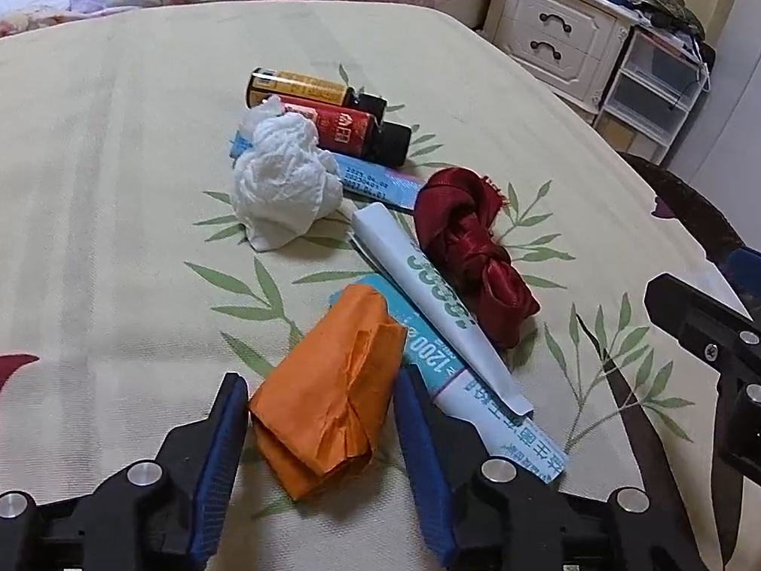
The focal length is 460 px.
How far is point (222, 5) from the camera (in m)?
0.34
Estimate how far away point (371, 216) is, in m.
0.17
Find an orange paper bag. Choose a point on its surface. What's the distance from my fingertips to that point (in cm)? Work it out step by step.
Where the fingertips would meet: pixel (319, 391), depth ≈ 13.1 cm
Orange paper bag: pixel (319, 411), depth ≈ 10.7 cm
Forward = object depth − fingertip depth = 10.7 − 13.1 = -2.4 cm
Right of the fingertips ≈ 0.0 cm
Down from the fingertips ≈ -0.1 cm
Straight-line distance = √(forward² + right² + down²) = √((-2.4)² + 0.0² + (-0.1)²) = 2.4 cm
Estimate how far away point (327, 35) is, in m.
0.32
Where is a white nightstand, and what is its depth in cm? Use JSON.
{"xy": [566, 34], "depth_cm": 131.4}
